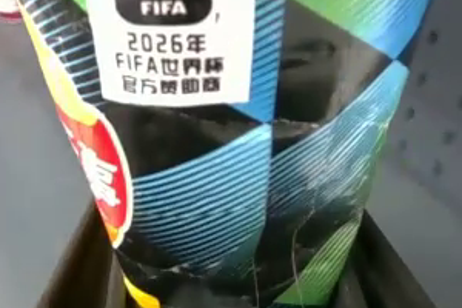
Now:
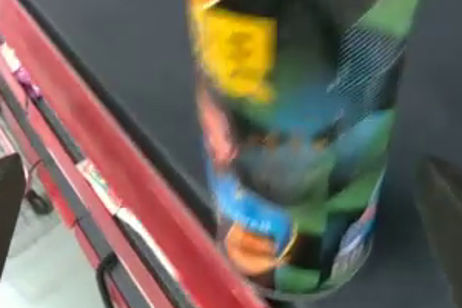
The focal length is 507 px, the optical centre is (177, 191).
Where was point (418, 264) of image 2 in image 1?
out of view
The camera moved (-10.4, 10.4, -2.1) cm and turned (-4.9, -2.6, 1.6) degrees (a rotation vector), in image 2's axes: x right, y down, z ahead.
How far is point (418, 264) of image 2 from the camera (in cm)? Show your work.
In image 1: out of view, so can't triangulate
Depth ≈ 21.2 cm
